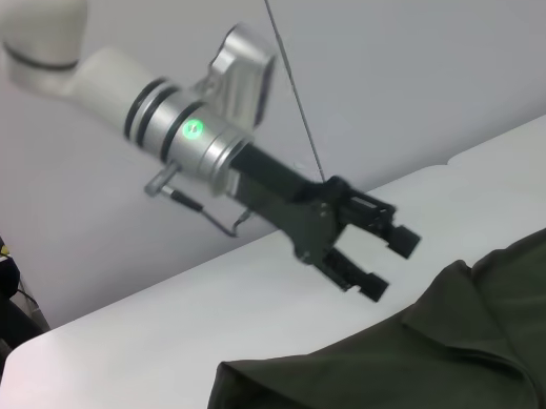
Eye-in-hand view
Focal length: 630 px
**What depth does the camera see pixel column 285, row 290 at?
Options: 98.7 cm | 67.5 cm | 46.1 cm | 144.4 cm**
67.5 cm

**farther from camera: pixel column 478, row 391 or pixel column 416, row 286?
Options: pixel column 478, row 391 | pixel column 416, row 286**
pixel column 416, row 286

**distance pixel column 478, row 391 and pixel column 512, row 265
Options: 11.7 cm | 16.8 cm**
16.8 cm

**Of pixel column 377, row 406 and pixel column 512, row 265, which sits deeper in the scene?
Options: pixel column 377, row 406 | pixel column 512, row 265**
pixel column 512, row 265

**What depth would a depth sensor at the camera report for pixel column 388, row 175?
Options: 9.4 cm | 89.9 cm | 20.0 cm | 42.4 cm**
89.9 cm

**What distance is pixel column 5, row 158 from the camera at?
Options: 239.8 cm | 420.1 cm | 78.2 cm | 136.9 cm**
78.2 cm

